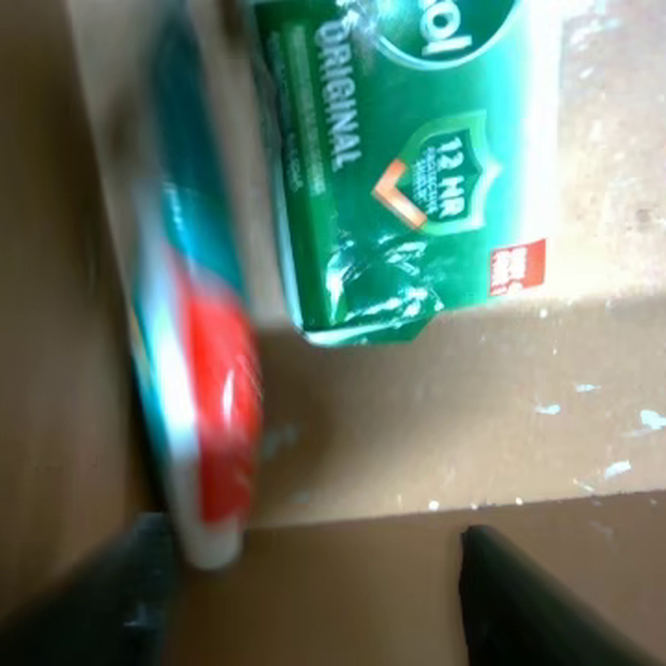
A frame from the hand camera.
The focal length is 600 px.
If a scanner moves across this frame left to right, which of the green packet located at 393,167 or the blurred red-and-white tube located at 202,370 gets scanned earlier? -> the blurred red-and-white tube
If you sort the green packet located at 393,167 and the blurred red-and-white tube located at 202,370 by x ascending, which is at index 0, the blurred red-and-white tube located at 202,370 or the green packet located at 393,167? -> the blurred red-and-white tube
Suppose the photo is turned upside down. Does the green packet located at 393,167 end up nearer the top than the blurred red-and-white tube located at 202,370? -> no
